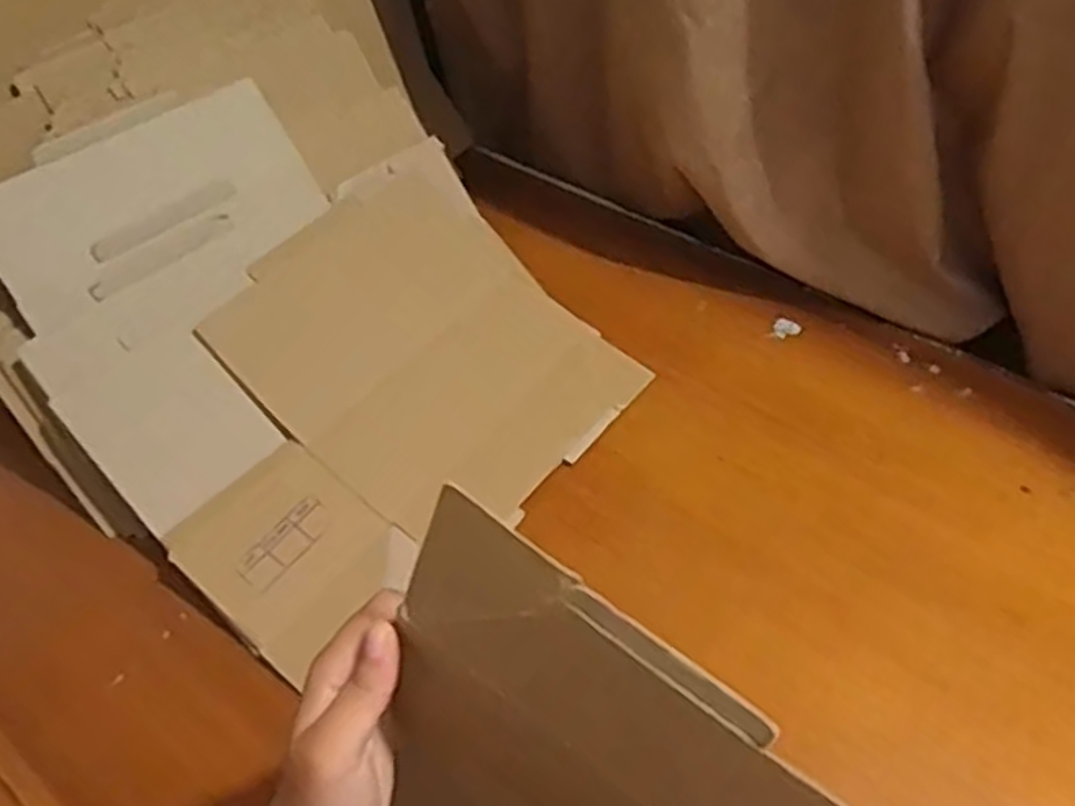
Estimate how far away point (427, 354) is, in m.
0.809
